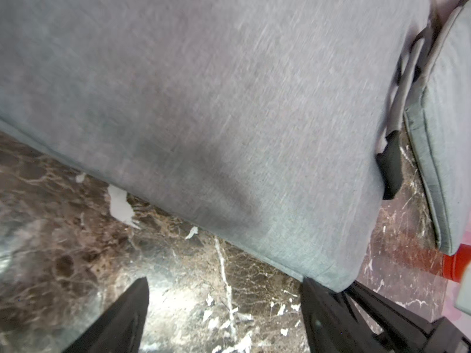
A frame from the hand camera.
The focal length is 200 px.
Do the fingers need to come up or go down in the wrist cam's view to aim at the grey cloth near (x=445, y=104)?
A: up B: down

A: up

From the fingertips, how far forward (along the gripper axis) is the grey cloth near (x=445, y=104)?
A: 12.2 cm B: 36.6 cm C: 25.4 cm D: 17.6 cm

C: 25.4 cm

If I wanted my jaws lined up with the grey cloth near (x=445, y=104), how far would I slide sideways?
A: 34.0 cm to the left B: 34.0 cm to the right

B: 34.0 cm to the right

